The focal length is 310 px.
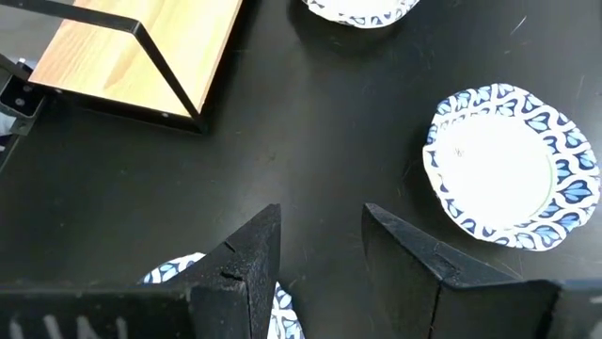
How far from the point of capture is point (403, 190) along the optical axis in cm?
35.6

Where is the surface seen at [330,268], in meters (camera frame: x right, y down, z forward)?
(0.033, 0.107, 0.328)

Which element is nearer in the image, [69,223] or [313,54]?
[69,223]

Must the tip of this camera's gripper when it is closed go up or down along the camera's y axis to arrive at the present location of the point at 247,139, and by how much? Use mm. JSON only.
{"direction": "up", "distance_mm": 54}

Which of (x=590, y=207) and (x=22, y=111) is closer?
(x=590, y=207)

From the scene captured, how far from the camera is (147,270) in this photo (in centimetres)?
32.5

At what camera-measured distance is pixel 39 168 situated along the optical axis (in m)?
0.360

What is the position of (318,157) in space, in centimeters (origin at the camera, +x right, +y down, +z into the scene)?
(2.3, -1.4, 36.8)

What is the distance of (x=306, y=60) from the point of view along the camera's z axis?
1.353ft

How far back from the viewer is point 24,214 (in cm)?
34.3

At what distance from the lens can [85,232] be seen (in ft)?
1.106

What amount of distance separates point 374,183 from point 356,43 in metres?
0.200

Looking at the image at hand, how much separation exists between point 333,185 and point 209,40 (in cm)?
22.7

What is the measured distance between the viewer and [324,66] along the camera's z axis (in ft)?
1.345

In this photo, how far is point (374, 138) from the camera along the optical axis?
376mm

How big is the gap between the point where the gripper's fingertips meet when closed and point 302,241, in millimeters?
236

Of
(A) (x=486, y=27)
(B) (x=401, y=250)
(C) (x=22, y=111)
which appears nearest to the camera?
(B) (x=401, y=250)

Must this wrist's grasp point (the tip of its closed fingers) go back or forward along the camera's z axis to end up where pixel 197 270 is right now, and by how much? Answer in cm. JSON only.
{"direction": "back", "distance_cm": 4.7}

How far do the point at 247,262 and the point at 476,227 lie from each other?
0.303 meters

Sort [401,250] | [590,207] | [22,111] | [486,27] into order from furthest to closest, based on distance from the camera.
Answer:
1. [486,27]
2. [22,111]
3. [590,207]
4. [401,250]

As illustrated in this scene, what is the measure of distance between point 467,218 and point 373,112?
0.541 ft

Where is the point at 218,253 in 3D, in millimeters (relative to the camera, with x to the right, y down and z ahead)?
(-18, 19, 70)

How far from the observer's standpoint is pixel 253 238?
77 mm

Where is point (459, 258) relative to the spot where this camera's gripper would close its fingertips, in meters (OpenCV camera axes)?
(0.025, 0.002, -0.041)

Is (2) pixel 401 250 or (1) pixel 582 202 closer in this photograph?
(2) pixel 401 250

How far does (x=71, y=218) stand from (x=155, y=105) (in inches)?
6.30

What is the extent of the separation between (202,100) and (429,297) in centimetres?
32.5
